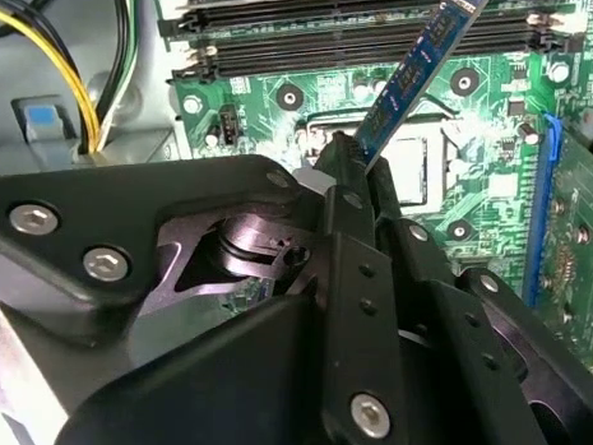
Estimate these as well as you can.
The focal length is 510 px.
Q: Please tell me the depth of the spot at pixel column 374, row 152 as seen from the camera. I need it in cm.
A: 15.6
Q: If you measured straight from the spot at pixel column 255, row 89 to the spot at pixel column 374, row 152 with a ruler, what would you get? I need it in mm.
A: 84
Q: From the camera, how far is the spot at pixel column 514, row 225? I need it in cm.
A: 24.5
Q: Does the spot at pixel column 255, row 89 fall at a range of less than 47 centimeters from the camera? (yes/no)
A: Yes.
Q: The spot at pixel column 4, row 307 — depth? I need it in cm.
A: 7.3
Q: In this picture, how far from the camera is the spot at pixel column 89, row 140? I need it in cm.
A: 22.2
